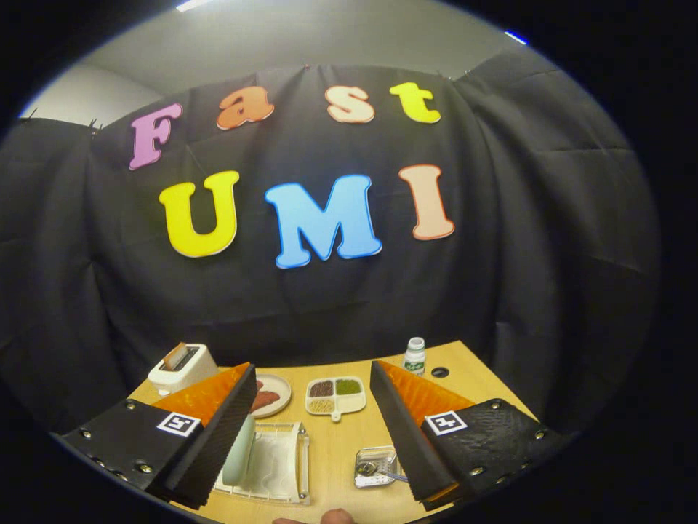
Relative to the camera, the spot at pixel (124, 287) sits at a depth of 59.9 cm.
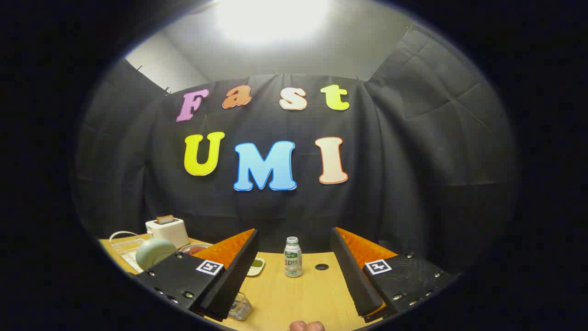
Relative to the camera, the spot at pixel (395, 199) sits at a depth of 61.8 cm.
